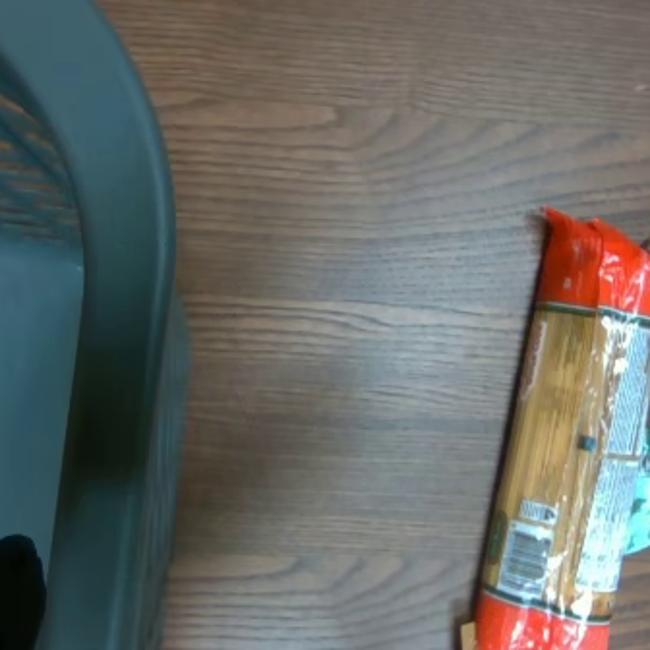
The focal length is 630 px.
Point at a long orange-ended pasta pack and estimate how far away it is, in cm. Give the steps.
Pixel: (536, 637)
Endpoints: (509, 447), (636, 471)
Size in the image = √((636 - 509)² + (471 - 447)²) = 129 px
Physical size ≈ 7.6 cm
Distance = focal length × physical size / size in the image = 630 × 7.6 / 129 = 37.1 cm
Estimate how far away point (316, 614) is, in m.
0.40
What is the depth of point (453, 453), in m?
0.41
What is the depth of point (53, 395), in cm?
36.8
